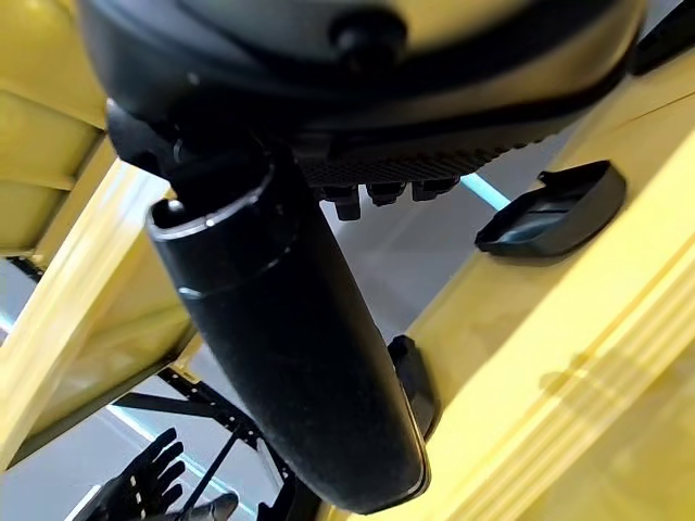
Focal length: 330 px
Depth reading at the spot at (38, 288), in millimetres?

284

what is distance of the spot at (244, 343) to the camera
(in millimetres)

66

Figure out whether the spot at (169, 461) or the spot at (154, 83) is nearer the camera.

spot at (154, 83)

